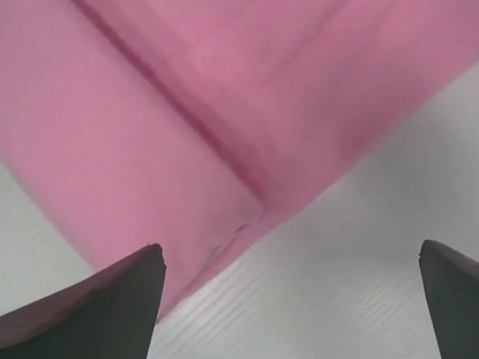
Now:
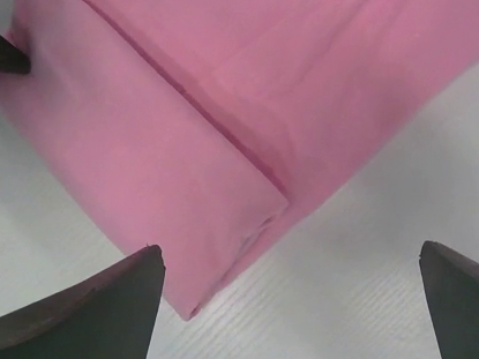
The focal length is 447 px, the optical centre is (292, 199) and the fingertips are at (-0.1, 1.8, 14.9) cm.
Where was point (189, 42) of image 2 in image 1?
[163, 17]
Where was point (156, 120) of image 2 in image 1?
[118, 106]
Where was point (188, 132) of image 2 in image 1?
[154, 122]
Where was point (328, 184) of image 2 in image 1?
[311, 187]
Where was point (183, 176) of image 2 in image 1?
[147, 172]
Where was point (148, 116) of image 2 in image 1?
[109, 101]
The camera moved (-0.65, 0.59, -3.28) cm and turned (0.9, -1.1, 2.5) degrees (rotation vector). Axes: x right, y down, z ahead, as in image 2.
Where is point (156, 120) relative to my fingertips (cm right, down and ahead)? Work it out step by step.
Match in image 1: (118, 106)
Lens distortion: small
With the camera's turn undone = (118, 106) rotated by (-0.9, 1.1, -2.5) degrees = (125, 121)
Parallax in x = 125 - 156 = -31 px
Pixels from centre = 125 - 292 = -167 px
Depth = (focal length * move right - pixels from centre * move ahead) / parallax = (447 * (-0.65) - (-167) * (-3.28)) / (-31) = (-290.55 - 547.76) / (-31) = -838.31 / (-31) = 27.0 cm
Right of the camera = (x - centre x) * depth / focal length = (156 - 292) * 27.0 / 447 = -8.2 cm
Down from the camera = (y - centre y) * depth / focal length = (120 - 199) * 27.0 / 447 = -4.8 cm
Offset = (right, down, depth) - fingertips = (-8.2, -4.8, 27.0) - (-0.1, 1.8, 14.9) = (-8.1, -6.6, 12.1) cm
Between the fingers? no
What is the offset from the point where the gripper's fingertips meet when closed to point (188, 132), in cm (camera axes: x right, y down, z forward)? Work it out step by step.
Match in image 1: (154, 122)
Lens distortion: small
With the camera's turn undone = (154, 122) rotated by (-0.9, 1.1, -2.5) degrees = (161, 135)
Parallax in x = 161 - 188 = -27 px
Pixels from centre = 161 - 292 = -131 px
Depth = (focal length * move right - pixels from centre * move ahead) / parallax = (447 * (-0.65) - (-131) * (-3.28)) / (-27) = (-290.55 - 429.68) / (-27) = -720.23 / (-27) = 26.7 cm
Right of the camera = (x - centre x) * depth / focal length = (188 - 292) * 26.7 / 447 = -6.2 cm
Down from the camera = (y - centre y) * depth / focal length = (132 - 199) * 26.7 / 447 = -4.0 cm
Offset = (right, down, depth) - fingertips = (-6.2, -4.0, 26.7) - (-0.1, 1.8, 14.9) = (-6.1, -5.8, 11.8) cm
Between the fingers? no
